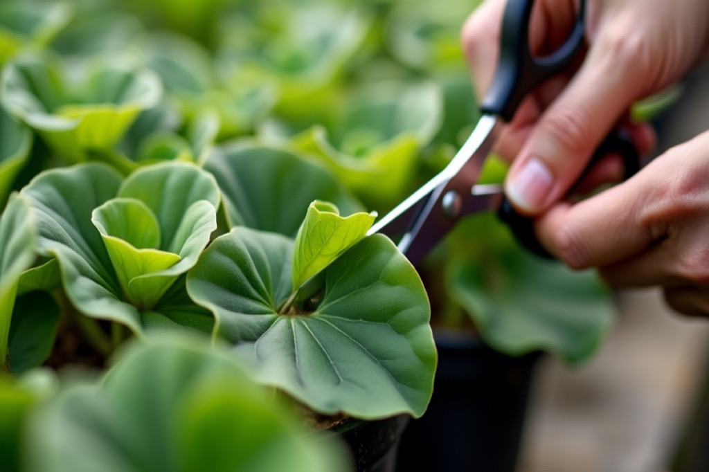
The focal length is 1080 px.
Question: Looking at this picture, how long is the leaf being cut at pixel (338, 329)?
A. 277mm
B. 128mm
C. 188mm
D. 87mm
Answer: D

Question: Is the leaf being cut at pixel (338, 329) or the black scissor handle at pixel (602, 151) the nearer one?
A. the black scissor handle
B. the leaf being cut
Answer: B

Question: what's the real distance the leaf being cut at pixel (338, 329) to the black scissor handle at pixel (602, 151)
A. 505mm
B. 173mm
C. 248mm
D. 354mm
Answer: B

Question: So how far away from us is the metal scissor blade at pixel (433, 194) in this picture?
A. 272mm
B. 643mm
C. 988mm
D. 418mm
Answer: D

